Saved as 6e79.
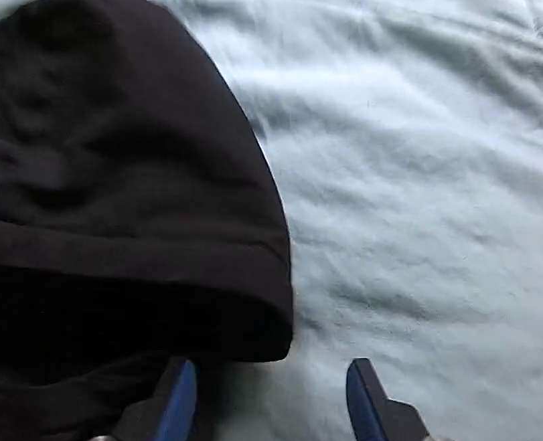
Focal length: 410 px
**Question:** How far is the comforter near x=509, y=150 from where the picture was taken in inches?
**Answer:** 7.0

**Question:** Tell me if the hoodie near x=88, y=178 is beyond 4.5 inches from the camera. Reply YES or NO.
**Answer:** YES

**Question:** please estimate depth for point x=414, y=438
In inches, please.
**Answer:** 2.9

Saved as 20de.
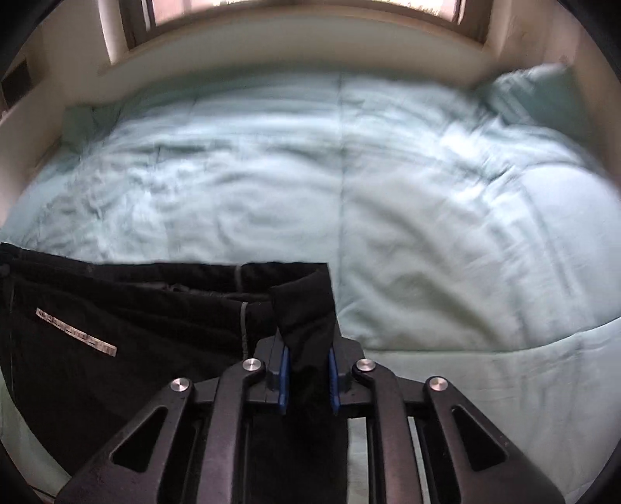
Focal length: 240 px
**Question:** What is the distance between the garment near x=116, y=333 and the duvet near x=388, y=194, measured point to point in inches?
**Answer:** 16.7

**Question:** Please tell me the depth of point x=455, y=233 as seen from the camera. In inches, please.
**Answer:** 12.4

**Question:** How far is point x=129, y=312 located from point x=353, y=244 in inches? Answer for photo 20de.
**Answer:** 11.4

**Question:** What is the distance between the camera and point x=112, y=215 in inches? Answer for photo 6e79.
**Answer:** 5.4

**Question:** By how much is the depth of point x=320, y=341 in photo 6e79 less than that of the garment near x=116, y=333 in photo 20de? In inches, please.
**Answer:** 1.8

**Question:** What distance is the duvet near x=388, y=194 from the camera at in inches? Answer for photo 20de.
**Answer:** 13.8

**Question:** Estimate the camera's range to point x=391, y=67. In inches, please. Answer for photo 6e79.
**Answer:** 8.0

